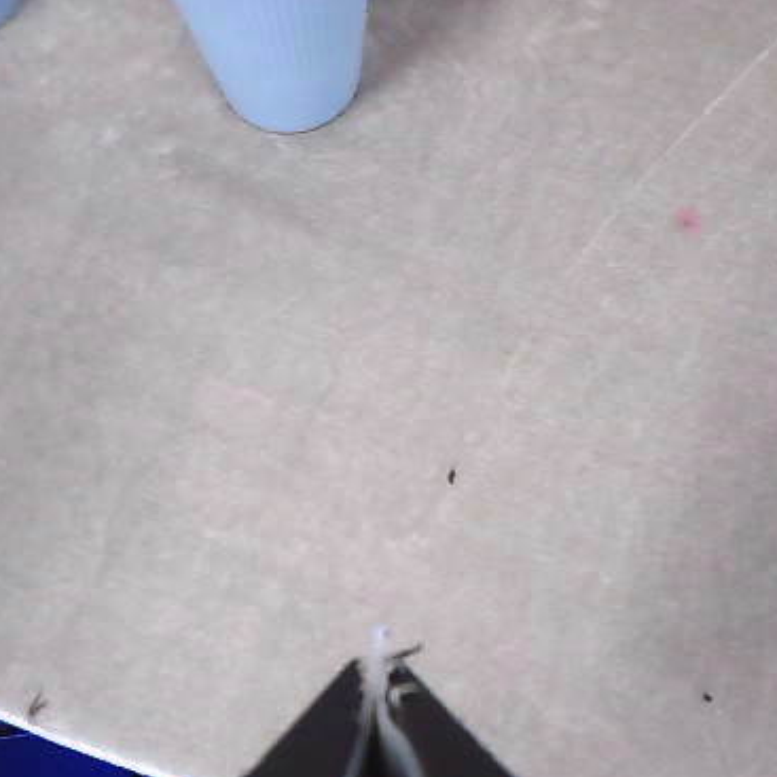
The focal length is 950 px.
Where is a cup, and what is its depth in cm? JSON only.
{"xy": [284, 53], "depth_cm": 30.6}
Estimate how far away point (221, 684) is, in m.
0.326
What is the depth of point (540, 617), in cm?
32.6
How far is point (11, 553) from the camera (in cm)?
34.1
